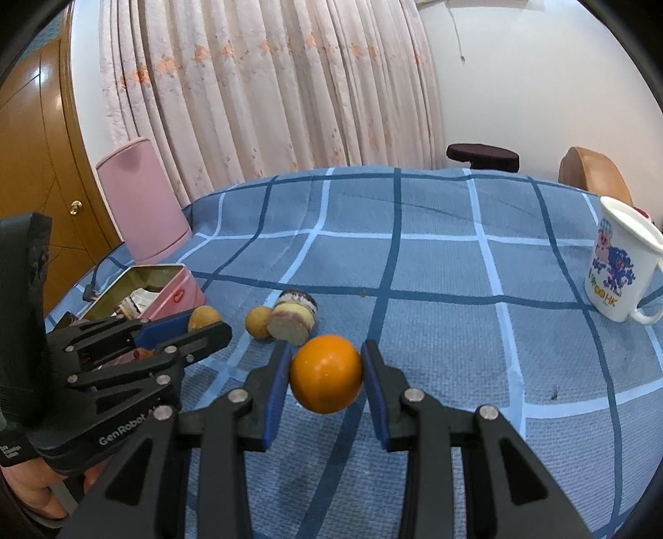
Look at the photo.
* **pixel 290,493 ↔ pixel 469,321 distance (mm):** 173
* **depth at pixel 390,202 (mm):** 321
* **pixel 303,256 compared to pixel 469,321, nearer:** pixel 469,321
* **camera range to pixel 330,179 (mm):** 362
